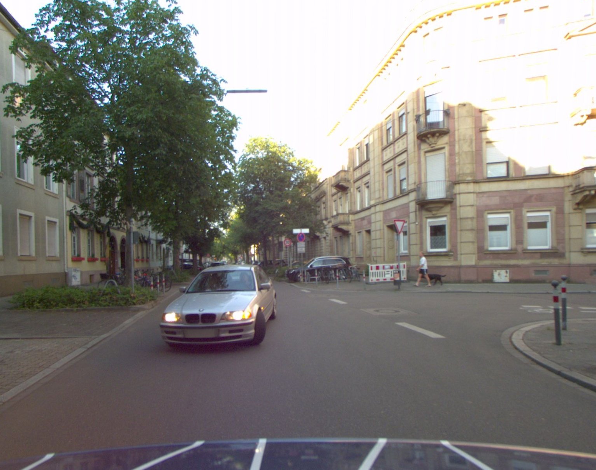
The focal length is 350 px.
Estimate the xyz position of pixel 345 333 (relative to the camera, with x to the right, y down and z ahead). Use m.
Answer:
(0.97, 2.12, 7.58)

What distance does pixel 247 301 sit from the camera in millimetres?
6483

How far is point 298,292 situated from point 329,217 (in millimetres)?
19324

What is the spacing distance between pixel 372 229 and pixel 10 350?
74.7ft

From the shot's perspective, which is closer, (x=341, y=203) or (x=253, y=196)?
(x=341, y=203)

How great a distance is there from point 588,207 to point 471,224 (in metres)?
4.82

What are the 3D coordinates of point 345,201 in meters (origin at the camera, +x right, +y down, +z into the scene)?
(3.94, -2.84, 31.96)

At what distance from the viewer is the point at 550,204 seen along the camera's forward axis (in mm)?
18287

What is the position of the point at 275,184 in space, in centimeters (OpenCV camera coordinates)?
(-240, -477, 3472)

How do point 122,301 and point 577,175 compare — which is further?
point 577,175

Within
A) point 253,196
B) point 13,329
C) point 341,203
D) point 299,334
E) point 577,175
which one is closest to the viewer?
point 299,334

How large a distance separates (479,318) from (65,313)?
11.8m

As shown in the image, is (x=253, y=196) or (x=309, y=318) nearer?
(x=309, y=318)

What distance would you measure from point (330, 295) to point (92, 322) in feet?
32.5

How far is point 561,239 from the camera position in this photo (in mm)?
18133

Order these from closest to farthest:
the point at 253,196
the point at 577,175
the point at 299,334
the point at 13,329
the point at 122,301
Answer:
the point at 299,334 → the point at 13,329 → the point at 122,301 → the point at 577,175 → the point at 253,196

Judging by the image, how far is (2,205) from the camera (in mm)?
13688

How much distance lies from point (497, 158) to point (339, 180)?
44.6 ft

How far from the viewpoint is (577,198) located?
58.3 ft

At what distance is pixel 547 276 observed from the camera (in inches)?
711

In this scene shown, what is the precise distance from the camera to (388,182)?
24443mm

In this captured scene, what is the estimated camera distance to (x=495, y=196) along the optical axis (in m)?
18.7

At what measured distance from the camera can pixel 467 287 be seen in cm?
1785
